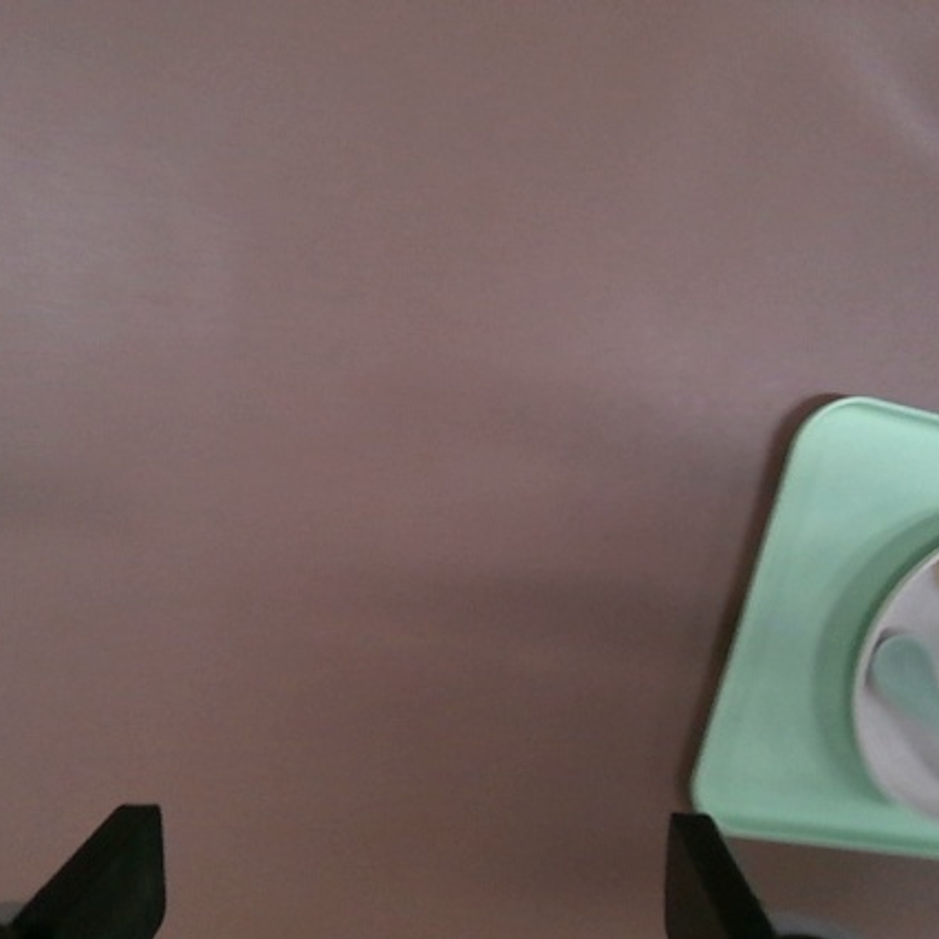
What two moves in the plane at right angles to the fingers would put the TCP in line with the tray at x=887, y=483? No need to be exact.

Right: 248 mm / up: 65 mm.

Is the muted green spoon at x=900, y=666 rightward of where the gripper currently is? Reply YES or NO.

YES.

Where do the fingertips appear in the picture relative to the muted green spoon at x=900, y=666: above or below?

Below.

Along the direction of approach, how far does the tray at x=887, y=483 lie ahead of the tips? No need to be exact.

328 mm.

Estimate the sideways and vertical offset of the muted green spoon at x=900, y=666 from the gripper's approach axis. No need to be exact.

Right: 265 mm / down: 44 mm.

